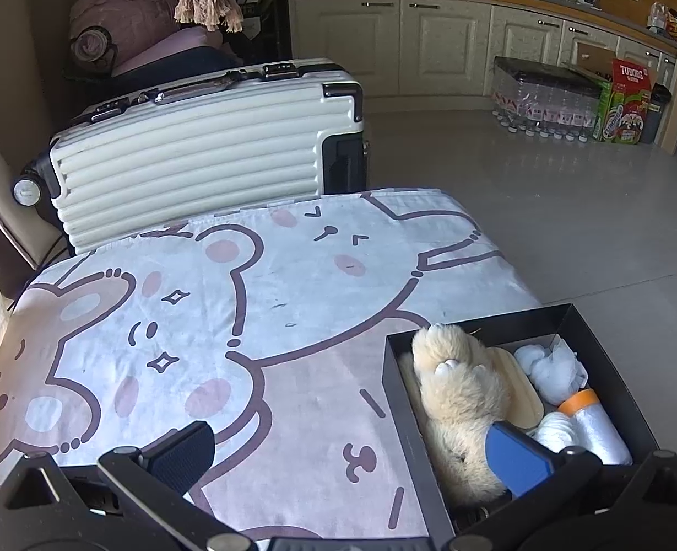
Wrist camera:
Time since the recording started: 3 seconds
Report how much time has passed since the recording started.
3 seconds have passed since the recording started.
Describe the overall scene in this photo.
A surface covered with a cartoon-animal cloth fills the foreground, with an open black box holding a fluffy plush toy and other small items on it. A ribbed white suitcase stands behind it, and pale cabinets, a pack of bottles and a shiny tiled floor are visible in the background. Parts of a gripper show along the bottom edge.
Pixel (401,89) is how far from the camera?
1.257 m.
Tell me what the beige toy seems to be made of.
It seems to be made of soft, fluffy plush fabric.
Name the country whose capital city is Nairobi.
Kenya
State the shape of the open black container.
It is rectangular.
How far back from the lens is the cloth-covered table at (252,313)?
It's about 0.452 m away.
